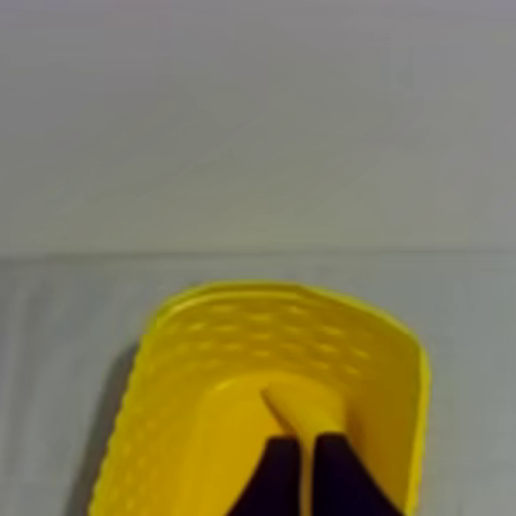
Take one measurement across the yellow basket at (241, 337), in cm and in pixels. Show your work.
True size ≈ 20.9 cm
Opposite edges: (107, 454), (427, 368)
Size in the image = √((427 - 107)² + (454 - 368)²) = 331 px
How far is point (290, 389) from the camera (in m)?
0.54
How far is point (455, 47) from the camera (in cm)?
45.7
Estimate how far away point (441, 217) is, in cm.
60.1
